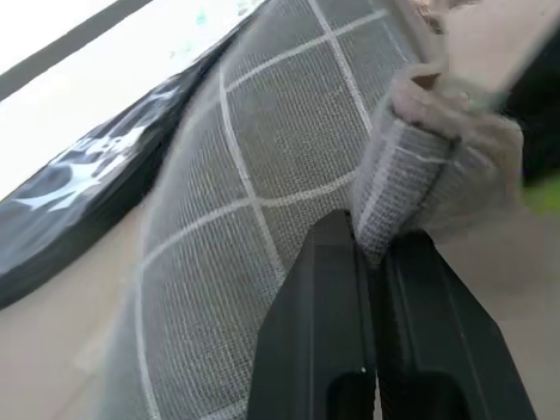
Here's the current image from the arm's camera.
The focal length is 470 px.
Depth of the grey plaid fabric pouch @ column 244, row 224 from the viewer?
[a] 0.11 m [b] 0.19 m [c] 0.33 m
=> [a]
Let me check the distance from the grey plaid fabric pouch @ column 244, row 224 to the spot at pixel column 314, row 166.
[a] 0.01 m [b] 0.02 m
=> [b]
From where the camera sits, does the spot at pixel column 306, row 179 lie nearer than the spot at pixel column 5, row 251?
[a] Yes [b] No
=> [a]
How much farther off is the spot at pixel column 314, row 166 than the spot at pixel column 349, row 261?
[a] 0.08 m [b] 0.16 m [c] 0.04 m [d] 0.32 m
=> [c]
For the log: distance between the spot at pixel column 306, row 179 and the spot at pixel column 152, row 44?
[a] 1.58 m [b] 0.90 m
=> [b]
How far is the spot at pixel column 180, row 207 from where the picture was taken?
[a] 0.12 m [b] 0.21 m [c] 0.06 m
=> [a]
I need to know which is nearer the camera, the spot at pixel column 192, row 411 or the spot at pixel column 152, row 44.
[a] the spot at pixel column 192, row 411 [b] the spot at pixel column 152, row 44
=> [a]
